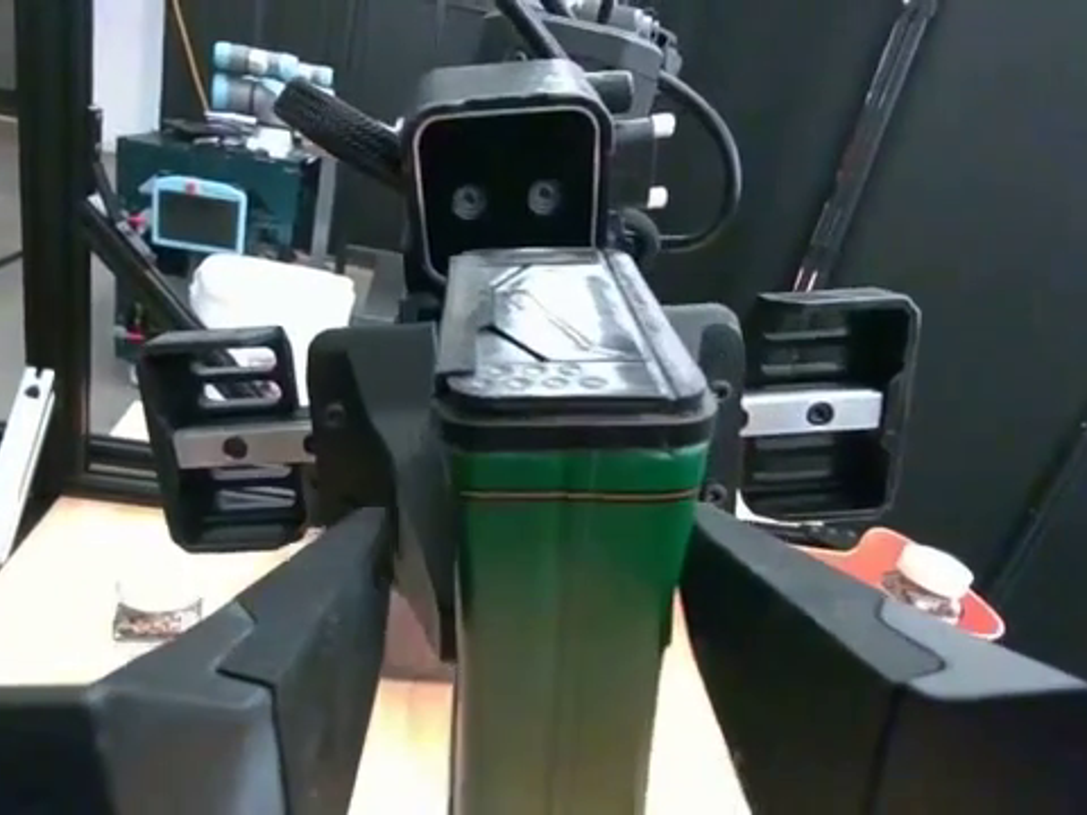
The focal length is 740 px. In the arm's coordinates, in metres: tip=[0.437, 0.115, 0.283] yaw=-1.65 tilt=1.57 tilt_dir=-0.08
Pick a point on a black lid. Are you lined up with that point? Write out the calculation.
Black lid: pixel (571, 340)
Where the gripper would land, going straight down: (529, 535)
Error right in the image ~ -0.001 m
Error up in the image ~ -0.005 m, ignoring height (the point only appears above the landing spot because of the viewpoint)
Image right, in the arm's axes = (cos(yaw), sin(yaw)) = (cos(-1.65), sin(-1.65)) = (-0.079, -0.997)
Image up, in the arm's axes = (-sin(yaw), cos(yaw)) = (0.997, -0.079)
Move = error right * image right + error up * image up = -0.001 * (-0.079, -0.997) + (-0.005) * (0.997, -0.079) = (-0.005, 0.001) m
Target = tip + move = (0.437, 0.115) + (-0.005, 0.001) = (0.432, 0.116) m
Distance to move = sqrt((-0.005)**2 + 0.001**2) = 0.005 m
Lined up (within 0.02 m)? 0.005 < 0.02, so yes
